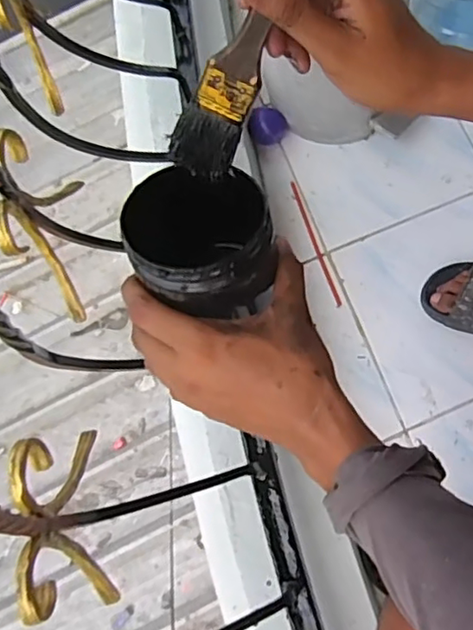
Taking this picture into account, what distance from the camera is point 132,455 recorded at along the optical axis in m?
1.97

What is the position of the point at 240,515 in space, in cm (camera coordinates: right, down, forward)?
(2.0, 24.0, 75.6)

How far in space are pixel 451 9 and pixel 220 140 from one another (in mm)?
676

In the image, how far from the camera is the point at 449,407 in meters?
0.82

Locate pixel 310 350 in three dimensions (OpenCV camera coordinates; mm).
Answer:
(50, 20, 364)

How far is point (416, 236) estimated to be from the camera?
89.3cm

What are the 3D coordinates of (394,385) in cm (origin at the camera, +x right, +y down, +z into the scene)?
(24.4, 10.1, 84.9)

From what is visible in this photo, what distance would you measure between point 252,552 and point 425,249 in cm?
49.6

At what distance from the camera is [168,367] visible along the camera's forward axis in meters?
0.38

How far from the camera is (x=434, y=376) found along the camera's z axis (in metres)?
0.84

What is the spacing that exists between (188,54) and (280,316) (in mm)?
678

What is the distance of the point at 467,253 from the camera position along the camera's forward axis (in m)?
0.86

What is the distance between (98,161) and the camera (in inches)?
89.64

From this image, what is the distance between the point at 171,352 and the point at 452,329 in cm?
59.7

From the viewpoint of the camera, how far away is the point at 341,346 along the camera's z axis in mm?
911

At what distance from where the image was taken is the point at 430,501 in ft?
1.04
